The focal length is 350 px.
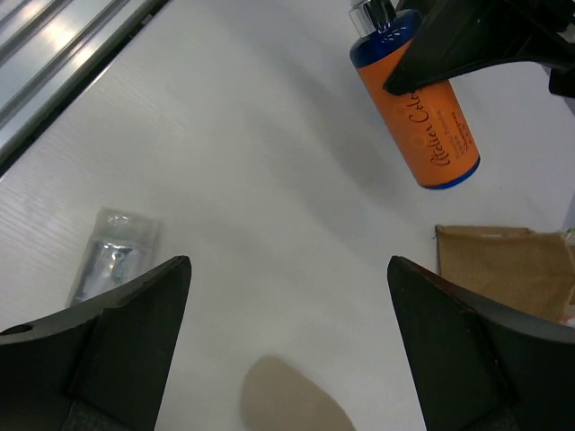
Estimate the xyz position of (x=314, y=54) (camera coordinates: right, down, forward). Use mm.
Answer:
(28, -197, 418)

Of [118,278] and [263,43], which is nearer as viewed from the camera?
[118,278]

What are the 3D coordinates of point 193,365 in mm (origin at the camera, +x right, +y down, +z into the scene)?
(-95, 143, 342)

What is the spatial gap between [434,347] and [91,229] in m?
0.300

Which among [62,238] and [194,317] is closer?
[62,238]

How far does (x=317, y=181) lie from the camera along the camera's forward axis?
41.4cm

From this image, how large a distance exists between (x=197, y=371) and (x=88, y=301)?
0.916ft

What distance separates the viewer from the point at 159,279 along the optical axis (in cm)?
11.9

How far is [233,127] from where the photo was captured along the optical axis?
1.210 ft

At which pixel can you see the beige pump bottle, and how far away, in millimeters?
(292, 400), 389 millimeters

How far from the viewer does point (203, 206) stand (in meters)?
0.352

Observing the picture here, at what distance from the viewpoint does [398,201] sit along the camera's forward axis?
1.542ft

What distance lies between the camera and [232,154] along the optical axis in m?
0.367

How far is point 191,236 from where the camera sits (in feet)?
1.135

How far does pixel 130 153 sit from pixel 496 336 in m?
0.327

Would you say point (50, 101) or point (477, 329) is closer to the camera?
point (477, 329)

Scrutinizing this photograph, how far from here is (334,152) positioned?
0.426m

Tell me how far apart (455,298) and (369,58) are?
0.658 ft
